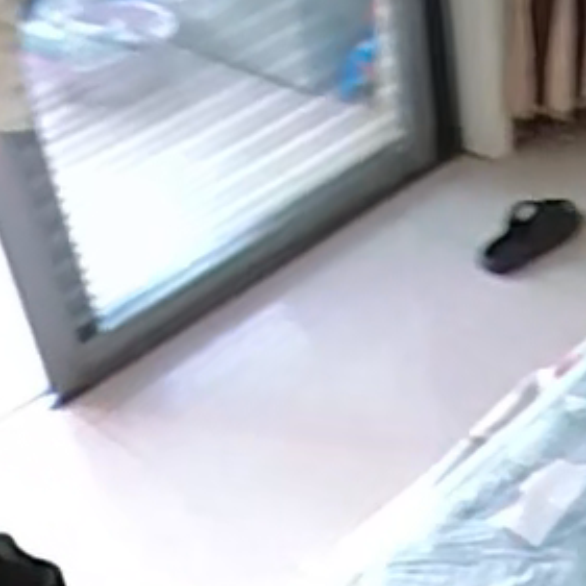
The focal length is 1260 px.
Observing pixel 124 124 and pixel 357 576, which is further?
pixel 124 124

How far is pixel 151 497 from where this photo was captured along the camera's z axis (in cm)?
223.8

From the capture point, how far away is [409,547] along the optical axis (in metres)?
1.366

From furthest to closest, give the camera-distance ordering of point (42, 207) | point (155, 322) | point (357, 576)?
point (155, 322) > point (42, 207) > point (357, 576)

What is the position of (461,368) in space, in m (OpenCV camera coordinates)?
(0.329, 0.147, 2.455)

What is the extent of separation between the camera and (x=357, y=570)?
135.8cm

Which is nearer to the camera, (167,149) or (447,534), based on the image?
(447,534)

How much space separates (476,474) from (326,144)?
127.6 cm

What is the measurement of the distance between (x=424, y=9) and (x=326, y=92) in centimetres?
27.5

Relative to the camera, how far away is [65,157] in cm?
246.6

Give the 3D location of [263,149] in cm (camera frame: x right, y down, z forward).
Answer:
(-5.6, -28.4, 250.2)

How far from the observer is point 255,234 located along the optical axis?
2.514 metres

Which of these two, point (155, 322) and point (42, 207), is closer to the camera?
point (42, 207)

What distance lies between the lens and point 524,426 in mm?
1528

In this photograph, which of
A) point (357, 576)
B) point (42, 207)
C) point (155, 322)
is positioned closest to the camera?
point (357, 576)

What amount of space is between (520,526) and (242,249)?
1.204 metres

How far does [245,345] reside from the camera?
250.9 centimetres

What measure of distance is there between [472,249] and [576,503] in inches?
48.58

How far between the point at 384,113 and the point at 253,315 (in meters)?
0.523

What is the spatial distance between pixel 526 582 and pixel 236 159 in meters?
1.378

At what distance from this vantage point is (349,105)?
8.851ft

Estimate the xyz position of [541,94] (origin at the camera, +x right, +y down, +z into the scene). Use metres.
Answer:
(0.540, -0.433, 2.706)

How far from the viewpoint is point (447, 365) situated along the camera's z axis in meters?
2.467
